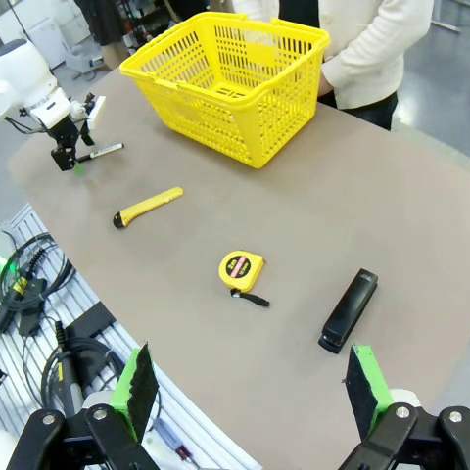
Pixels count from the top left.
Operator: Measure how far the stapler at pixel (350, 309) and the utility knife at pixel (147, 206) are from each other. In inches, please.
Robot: Roughly 16.2 in
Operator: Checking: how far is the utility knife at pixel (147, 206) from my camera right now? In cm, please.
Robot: Roughly 64.8 cm
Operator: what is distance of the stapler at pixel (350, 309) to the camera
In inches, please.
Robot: Roughly 17.4 in
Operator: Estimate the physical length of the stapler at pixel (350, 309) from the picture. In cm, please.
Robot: Roughly 11.9 cm
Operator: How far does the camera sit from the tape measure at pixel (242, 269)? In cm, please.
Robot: Roughly 52.8 cm
